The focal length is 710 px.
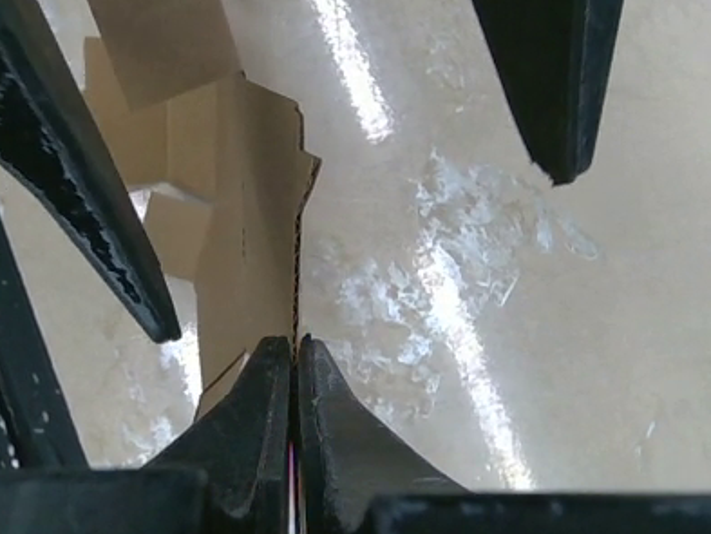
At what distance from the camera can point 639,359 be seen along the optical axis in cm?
43.1

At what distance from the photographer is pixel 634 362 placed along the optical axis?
431 mm

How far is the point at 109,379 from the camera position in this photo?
1.417ft

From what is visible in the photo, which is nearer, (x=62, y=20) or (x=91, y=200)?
(x=91, y=200)

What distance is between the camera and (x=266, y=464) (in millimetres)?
80

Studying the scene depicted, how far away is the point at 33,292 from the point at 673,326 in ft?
1.281

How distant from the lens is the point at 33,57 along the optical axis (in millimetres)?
90

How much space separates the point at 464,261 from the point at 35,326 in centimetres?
26.9

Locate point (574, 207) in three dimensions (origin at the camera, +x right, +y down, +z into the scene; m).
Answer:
(0.130, -0.036, 0.436)

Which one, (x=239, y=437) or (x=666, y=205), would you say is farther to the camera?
(x=666, y=205)

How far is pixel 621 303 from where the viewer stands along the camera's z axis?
433 millimetres

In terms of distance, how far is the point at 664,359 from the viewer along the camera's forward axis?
43.1 cm

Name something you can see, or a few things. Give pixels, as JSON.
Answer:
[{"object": "thin cardboard", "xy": [234, 178]}]

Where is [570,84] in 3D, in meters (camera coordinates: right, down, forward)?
(0.036, -0.031, 0.122)

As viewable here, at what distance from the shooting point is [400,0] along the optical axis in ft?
1.450

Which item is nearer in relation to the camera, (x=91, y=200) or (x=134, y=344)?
(x=91, y=200)

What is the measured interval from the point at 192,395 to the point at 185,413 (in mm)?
12

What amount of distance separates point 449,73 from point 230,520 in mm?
424
